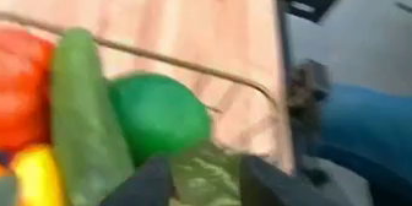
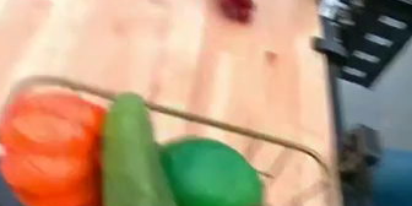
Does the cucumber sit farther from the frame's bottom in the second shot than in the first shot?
no

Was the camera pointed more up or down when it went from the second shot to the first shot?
down

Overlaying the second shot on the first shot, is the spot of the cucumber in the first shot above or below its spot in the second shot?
above

